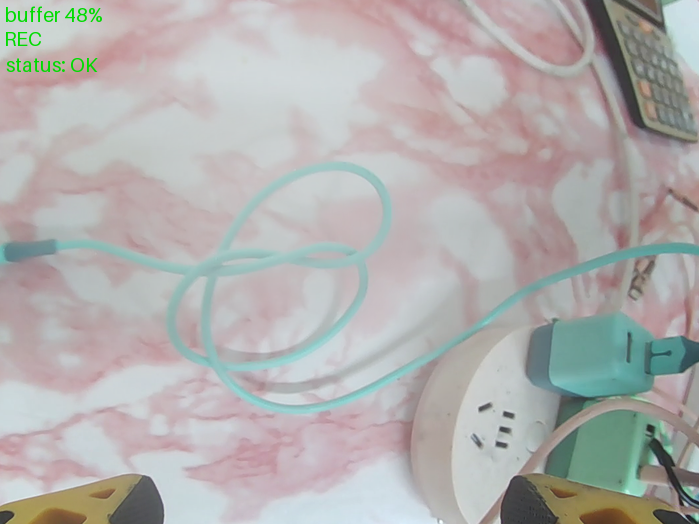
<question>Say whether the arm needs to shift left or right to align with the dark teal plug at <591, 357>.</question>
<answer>Right.</answer>
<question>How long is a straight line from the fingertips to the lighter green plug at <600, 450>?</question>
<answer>5.1 inches.</answer>
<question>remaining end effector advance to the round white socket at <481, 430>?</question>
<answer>2.1 inches.</answer>
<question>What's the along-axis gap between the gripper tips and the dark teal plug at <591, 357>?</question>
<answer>1.9 inches.</answer>
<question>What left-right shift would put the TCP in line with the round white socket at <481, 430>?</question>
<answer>2.6 inches to the right.</answer>
